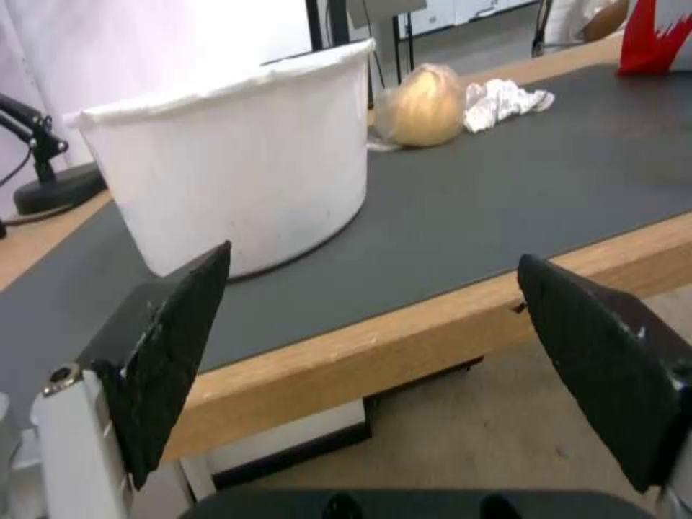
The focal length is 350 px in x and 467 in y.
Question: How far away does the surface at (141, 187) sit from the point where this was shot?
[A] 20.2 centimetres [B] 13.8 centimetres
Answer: A

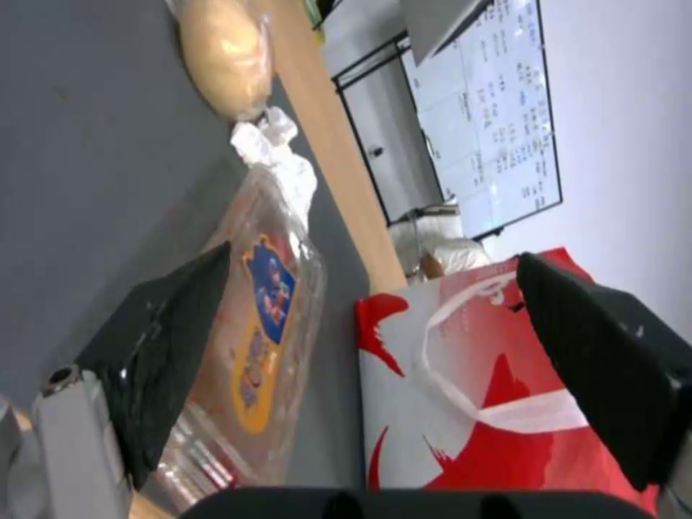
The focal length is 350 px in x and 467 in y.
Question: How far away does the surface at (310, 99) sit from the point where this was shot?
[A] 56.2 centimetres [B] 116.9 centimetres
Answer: A

